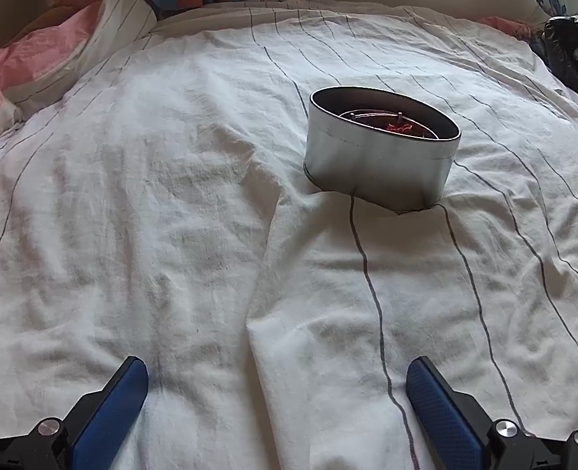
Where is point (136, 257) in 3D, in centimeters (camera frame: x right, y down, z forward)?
(-7.0, 0.9, 13.6)

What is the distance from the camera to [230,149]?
0.596 feet

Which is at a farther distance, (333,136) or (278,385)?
(333,136)

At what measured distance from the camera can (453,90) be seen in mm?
332

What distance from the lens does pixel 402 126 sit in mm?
181

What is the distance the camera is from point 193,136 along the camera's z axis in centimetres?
19.7

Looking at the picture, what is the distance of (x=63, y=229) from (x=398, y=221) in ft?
0.601

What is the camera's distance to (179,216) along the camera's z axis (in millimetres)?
154

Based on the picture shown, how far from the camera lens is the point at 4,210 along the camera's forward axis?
0.159m

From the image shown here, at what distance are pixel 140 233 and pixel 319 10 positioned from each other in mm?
829

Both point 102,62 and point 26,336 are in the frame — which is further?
point 102,62

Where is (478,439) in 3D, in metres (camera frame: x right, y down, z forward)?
(0.048, 0.049, 0.057)

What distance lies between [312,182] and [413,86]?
0.243 m

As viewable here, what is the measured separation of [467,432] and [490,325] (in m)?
0.073

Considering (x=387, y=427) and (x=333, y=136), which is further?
(x=333, y=136)

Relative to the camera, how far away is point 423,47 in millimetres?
567

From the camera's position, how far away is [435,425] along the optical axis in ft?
0.247

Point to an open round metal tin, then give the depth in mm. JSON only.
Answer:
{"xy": [377, 161], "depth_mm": 160}
